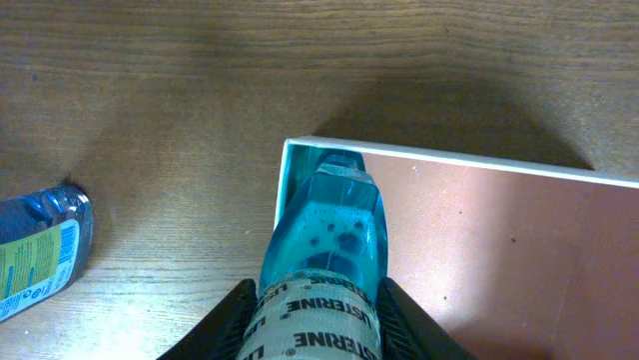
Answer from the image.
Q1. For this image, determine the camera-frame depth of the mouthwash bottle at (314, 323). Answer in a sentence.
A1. The distance from the camera to the mouthwash bottle at (314, 323) is 0.07 meters.

